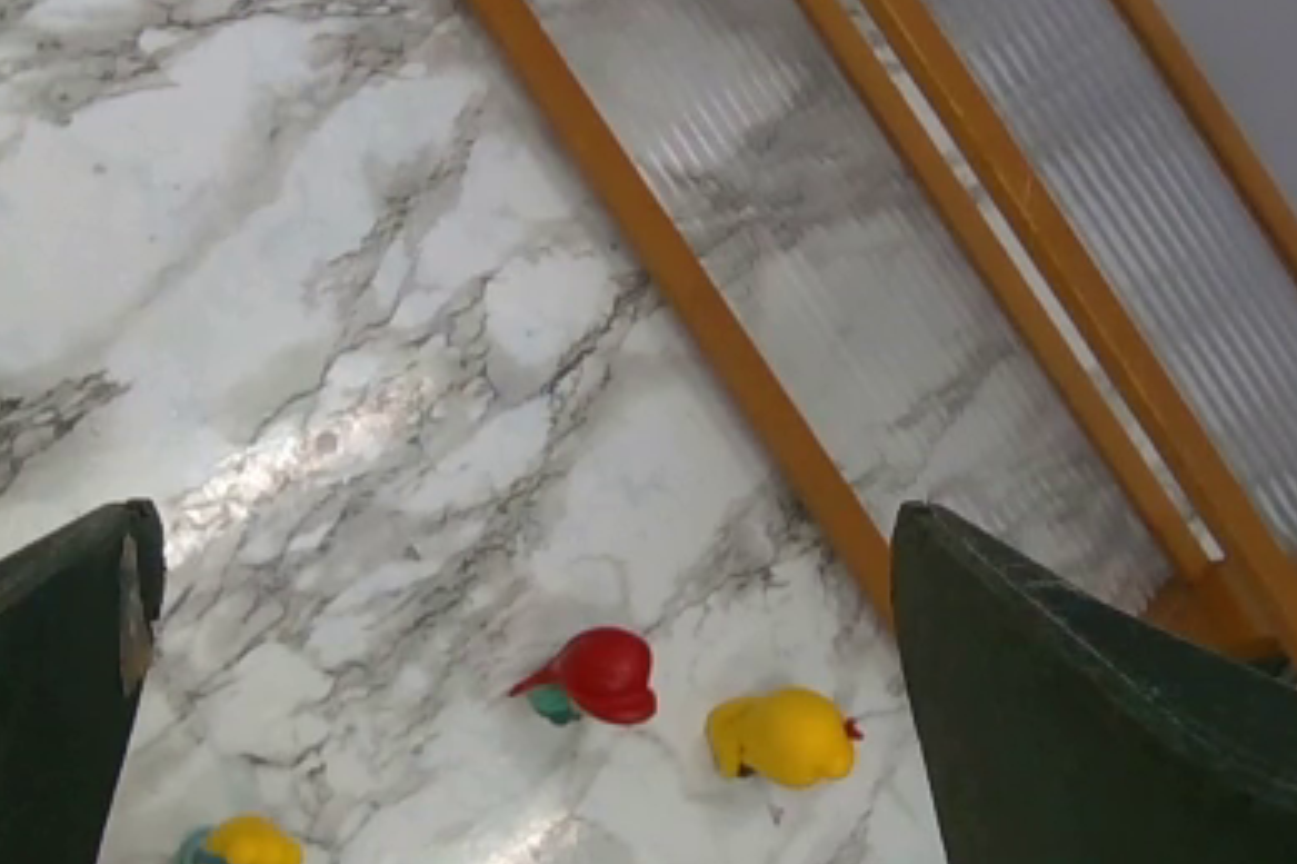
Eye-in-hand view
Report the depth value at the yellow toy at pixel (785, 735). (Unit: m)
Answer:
Somewhere near 0.483 m.
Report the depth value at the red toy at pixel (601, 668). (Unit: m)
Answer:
Somewhere near 0.459 m.
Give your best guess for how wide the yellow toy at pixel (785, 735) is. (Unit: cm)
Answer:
Around 3.5 cm, I'd say.
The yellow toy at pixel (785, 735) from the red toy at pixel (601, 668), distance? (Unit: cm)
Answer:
About 7.9 cm apart.
